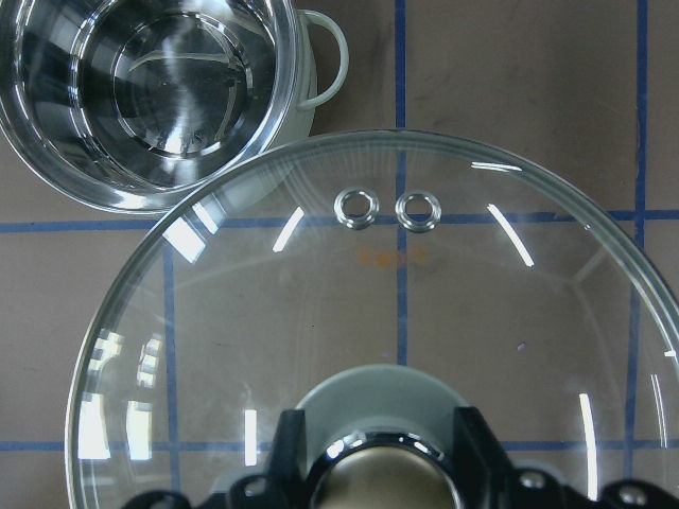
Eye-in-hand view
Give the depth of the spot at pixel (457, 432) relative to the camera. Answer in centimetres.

Around 14.6 centimetres.

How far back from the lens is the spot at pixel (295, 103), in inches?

It's 14.6 inches away.

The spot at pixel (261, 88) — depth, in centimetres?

About 43.8 centimetres from the camera.

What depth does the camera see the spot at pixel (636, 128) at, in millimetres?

Looks like 476 millimetres.

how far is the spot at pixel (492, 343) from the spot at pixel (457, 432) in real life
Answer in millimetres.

Estimated: 351 millimetres.

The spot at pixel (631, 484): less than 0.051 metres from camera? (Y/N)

N

